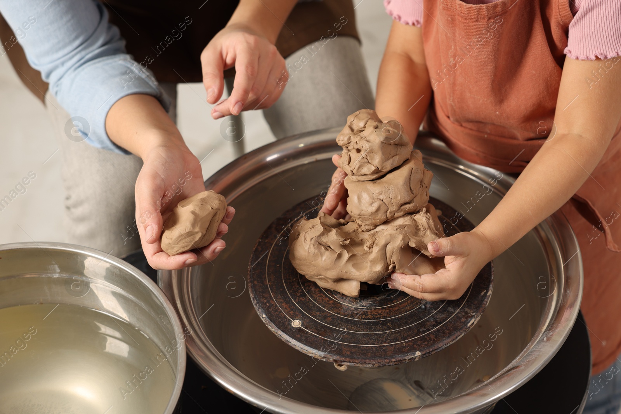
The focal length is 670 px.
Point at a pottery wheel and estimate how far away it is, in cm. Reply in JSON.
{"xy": [362, 315], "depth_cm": 81.3}
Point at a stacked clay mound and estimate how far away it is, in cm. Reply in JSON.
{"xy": [372, 213], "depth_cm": 81.1}
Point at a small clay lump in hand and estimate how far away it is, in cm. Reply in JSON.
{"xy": [193, 223], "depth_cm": 77.2}
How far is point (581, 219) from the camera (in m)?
0.973
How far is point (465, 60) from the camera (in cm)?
87.5
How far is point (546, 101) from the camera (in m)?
0.878
